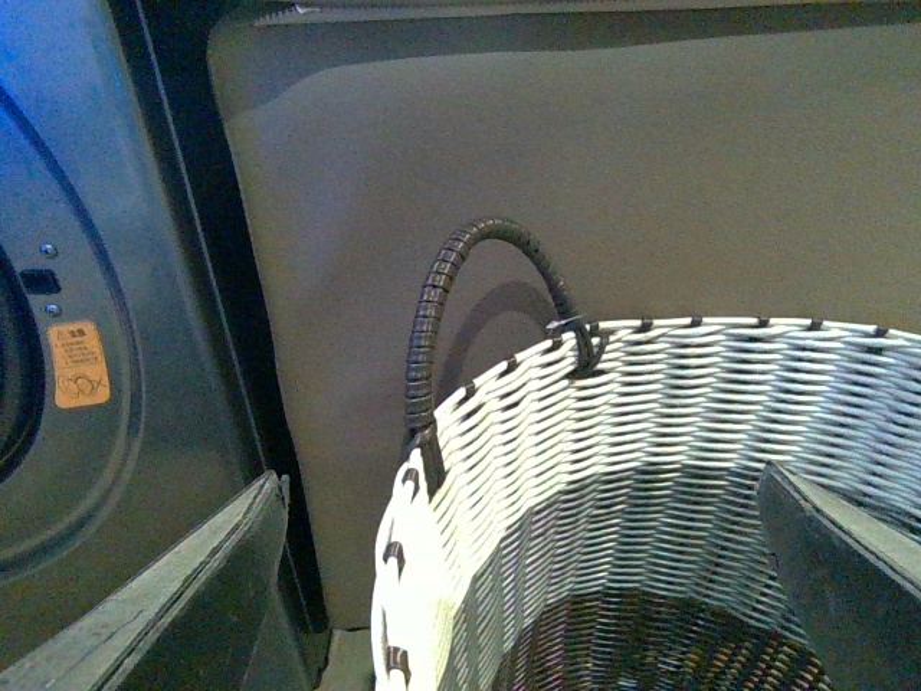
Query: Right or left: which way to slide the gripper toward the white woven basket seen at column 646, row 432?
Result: It's right for the white woven basket seen at column 646, row 432.
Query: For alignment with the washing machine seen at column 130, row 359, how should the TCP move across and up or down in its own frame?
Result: Aligning the claw with the washing machine seen at column 130, row 359 in the gripper's own frame takes 8.6 in to the left and 4.5 in down.
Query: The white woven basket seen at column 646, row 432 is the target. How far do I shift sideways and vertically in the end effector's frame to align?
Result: To line the gripper up with the white woven basket seen at column 646, row 432 in its own frame, it should move 4.7 in to the right and 6.8 in down.
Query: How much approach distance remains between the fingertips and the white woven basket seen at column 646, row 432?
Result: 9.3 in ahead.
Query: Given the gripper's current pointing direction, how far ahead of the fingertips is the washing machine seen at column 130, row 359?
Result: 9.2 in along the approach axis.
